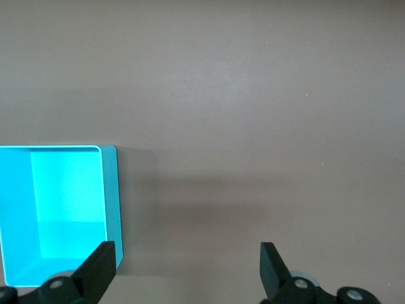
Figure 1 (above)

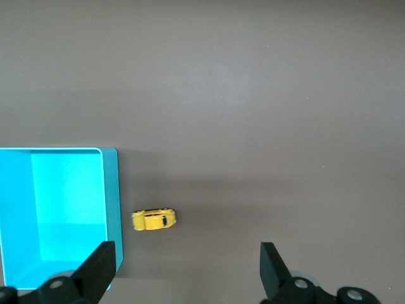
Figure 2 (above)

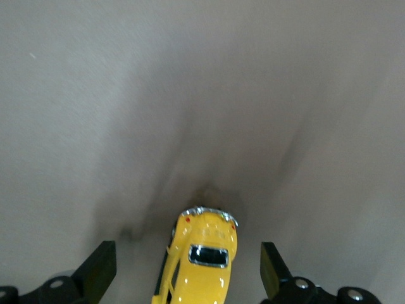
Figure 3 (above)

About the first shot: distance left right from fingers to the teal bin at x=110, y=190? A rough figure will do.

left by 205 millimeters

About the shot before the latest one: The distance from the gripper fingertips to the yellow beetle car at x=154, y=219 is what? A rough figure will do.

about 419 millimeters

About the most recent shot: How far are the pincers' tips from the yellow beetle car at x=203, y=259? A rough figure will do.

about 28 millimeters

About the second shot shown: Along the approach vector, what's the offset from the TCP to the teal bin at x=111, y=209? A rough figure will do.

about 384 millimeters

